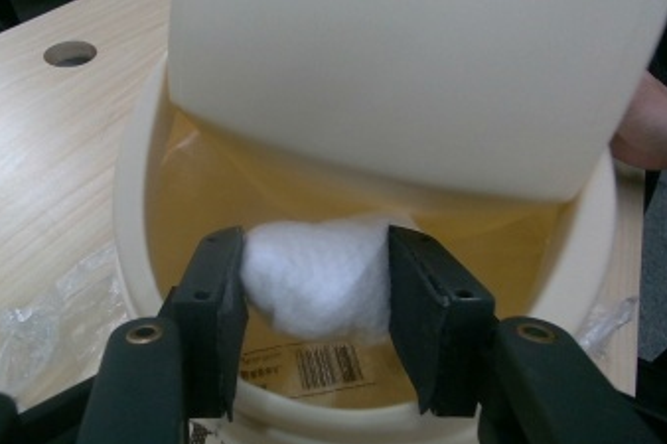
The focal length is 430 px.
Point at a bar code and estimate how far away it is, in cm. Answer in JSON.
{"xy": [328, 362], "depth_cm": 24.1}
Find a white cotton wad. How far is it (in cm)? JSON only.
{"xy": [316, 277], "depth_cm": 9.4}
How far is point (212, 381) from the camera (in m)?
0.07
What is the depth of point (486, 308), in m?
0.07
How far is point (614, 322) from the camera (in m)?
0.26
